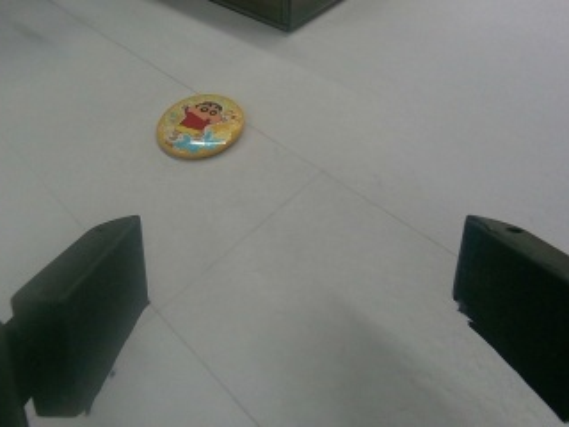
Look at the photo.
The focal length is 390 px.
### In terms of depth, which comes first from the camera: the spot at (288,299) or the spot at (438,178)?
the spot at (288,299)

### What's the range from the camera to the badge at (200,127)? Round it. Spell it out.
nineteen centimetres

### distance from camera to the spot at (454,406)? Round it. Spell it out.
twelve centimetres

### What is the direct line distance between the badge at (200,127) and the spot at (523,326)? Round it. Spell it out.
fifteen centimetres

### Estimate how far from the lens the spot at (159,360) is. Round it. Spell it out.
thirteen centimetres

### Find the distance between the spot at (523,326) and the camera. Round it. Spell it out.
eight centimetres

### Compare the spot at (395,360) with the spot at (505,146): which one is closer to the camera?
the spot at (395,360)

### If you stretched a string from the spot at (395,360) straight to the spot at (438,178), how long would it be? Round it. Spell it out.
nine centimetres

